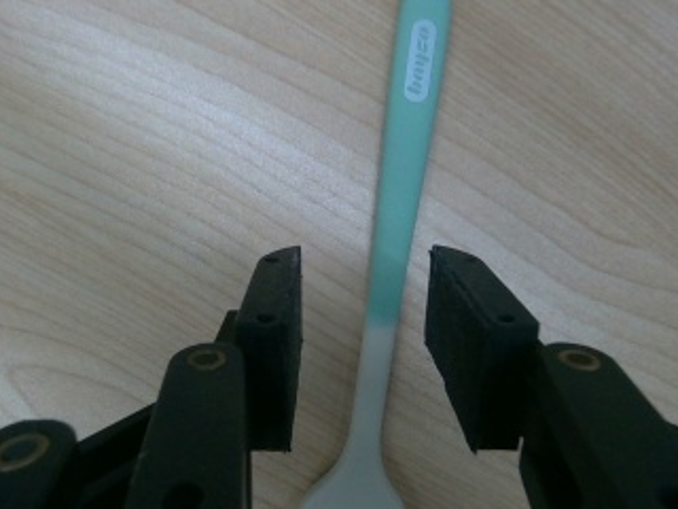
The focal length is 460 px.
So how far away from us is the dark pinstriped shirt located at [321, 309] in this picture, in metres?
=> not in this picture
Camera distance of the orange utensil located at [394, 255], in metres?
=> not found
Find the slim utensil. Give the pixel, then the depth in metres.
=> [401, 202], 0.135 m
